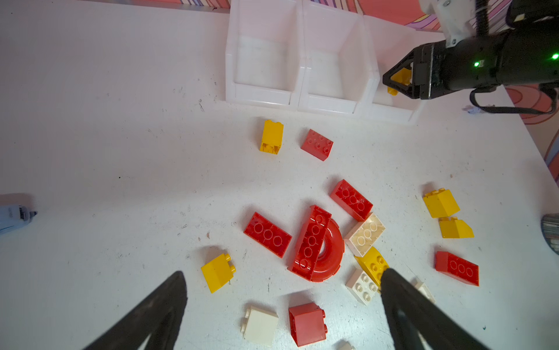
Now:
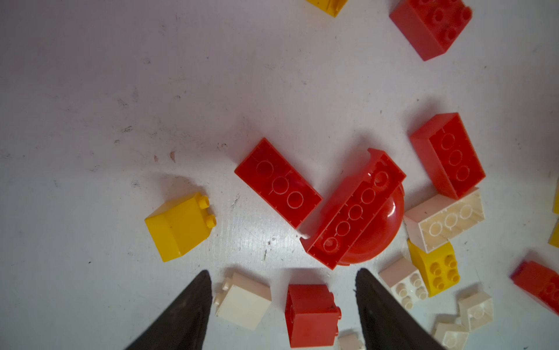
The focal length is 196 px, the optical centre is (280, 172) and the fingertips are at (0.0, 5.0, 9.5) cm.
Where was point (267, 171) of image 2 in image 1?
[260, 228]
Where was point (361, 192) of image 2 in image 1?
[311, 228]
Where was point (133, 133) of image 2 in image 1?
[187, 228]
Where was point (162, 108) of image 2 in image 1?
[202, 211]
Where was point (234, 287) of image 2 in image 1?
[252, 312]
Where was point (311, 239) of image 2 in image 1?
[292, 263]
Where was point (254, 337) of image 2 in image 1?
out of view
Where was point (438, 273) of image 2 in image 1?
[376, 269]
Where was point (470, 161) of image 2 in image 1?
[361, 199]
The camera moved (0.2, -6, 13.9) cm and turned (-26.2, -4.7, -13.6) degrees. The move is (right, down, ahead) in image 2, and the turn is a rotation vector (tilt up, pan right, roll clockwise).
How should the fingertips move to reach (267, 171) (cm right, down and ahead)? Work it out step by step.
In image 1: (260, 228)
Lens distortion: small, but non-square pixels can throw off triangulation
Depth by eye ≈ 14.3 cm
Right of the camera = (x - centre x) * depth / focal length = (267 - 280) * 14.3 / 196 = -0.9 cm
Down from the camera = (y - centre y) * depth / focal length = (171 - 172) * 14.3 / 196 = -0.1 cm
Offset = (right, down, depth) - fingertips = (-0.9, -0.1, 14.3) - (0.0, 5.0, 9.5) = (-0.9, -5.1, 4.8) cm
If I closed now, would that point be between the fingertips? no
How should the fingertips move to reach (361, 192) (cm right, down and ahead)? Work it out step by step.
In image 1: (311, 228)
Lens distortion: small, but non-square pixels can throw off triangulation
Depth by eye ≈ 15.6 cm
Right of the camera = (x - centre x) * depth / focal length = (361 - 280) * 15.6 / 196 = 6.4 cm
Down from the camera = (y - centre y) * depth / focal length = (192 - 172) * 15.6 / 196 = 1.6 cm
Offset = (right, down, depth) - fingertips = (6.4, 1.6, 15.6) - (0.0, 5.0, 9.5) = (6.4, -3.4, 6.1) cm
If I closed now, would that point be between the fingertips? no
